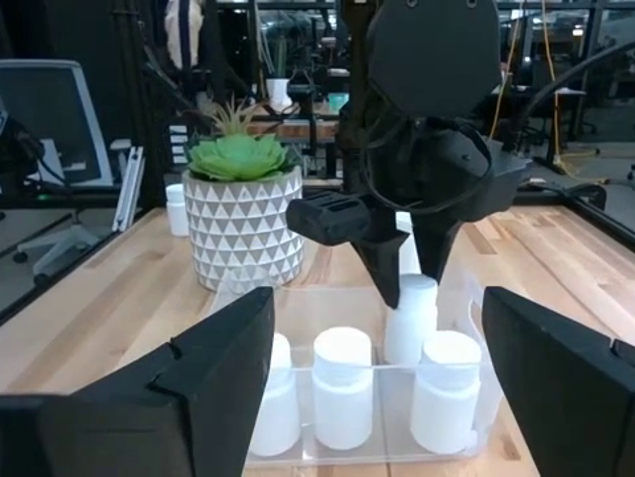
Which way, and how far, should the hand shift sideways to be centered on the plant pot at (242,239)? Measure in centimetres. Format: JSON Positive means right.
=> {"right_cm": -12.1}
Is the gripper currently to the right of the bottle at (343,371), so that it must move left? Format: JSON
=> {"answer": true}
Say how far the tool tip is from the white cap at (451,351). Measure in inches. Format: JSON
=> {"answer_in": 6.3}
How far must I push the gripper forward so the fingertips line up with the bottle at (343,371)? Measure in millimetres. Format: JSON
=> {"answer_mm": 111}
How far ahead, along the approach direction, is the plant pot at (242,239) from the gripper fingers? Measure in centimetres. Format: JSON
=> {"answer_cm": 32.2}
